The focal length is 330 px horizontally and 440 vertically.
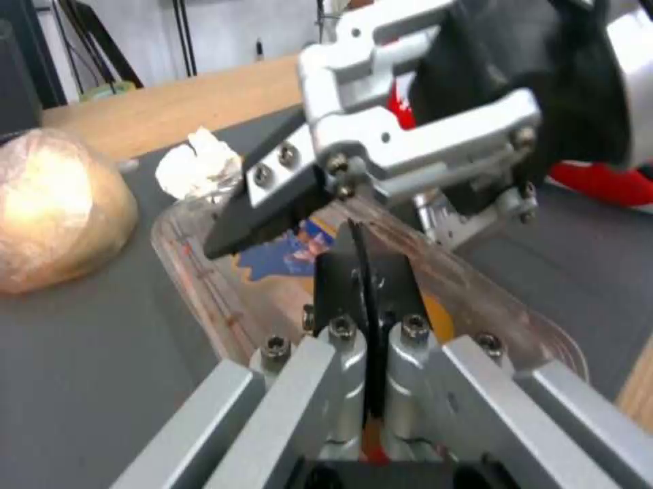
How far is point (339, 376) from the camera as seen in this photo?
8.5cm

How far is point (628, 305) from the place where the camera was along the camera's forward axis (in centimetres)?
18.4

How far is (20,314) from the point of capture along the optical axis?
0.647ft

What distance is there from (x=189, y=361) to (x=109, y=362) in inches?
1.69

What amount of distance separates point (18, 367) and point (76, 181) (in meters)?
0.083

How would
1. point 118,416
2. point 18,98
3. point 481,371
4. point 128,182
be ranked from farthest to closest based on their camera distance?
point 18,98 → point 128,182 → point 118,416 → point 481,371

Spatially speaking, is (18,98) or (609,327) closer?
(609,327)

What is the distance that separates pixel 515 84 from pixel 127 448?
6.93 inches

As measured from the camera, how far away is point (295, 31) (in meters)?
3.575

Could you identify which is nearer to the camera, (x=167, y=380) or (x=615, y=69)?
(x=615, y=69)

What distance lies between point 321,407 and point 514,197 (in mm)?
106

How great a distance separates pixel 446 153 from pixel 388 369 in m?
0.048

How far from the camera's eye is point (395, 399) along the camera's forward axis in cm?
9.4

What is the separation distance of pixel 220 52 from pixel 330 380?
3538mm

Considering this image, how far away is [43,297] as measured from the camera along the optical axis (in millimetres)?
206

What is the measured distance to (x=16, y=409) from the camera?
0.156m

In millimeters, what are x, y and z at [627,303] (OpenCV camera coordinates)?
(172, 24, 186)

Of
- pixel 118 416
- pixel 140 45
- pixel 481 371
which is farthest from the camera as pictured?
pixel 140 45

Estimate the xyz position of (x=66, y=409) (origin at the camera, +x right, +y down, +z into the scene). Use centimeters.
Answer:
(-12.3, 5.8, 15.5)

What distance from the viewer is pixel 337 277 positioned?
0.115 meters

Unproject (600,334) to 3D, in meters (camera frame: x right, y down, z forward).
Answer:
(0.145, 0.035, 0.173)

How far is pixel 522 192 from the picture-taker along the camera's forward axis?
0.133 m

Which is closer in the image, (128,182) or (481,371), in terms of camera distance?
(481,371)
